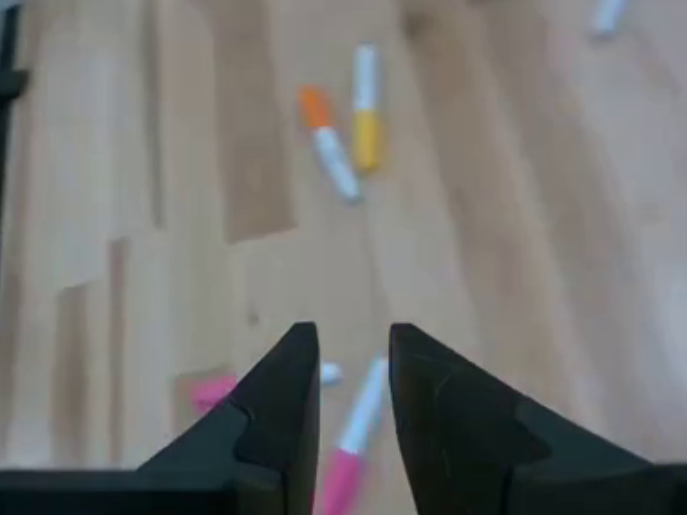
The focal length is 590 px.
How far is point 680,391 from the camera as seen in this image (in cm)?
27.3

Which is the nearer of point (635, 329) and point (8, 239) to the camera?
point (635, 329)

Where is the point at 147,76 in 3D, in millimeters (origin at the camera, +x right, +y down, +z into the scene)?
(-148, -136, 428)

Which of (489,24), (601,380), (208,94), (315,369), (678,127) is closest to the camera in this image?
(315,369)

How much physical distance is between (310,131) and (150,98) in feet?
0.443

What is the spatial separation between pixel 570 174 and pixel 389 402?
153 mm

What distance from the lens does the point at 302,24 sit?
1.320 ft

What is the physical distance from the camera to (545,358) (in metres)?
0.293

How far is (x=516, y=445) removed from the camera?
0.065 meters

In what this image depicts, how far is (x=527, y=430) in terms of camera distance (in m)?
0.068

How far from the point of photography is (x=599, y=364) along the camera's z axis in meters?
0.286

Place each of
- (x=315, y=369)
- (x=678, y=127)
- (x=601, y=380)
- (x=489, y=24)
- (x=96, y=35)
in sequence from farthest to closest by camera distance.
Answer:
1. (x=96, y=35)
2. (x=489, y=24)
3. (x=678, y=127)
4. (x=601, y=380)
5. (x=315, y=369)

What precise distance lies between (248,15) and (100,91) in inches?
5.12

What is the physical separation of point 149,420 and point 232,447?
11.99 inches

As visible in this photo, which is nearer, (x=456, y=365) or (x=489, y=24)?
(x=456, y=365)

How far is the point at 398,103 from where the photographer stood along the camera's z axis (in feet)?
1.183

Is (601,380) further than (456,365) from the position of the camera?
Yes

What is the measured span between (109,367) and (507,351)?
23.5 cm

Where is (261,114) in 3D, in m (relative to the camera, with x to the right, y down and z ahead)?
(-0.056, -0.096, 0.387)

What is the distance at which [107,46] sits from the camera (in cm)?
45.2

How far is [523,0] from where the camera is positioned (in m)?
0.359

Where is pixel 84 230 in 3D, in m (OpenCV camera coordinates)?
(-0.183, -0.019, 0.399)
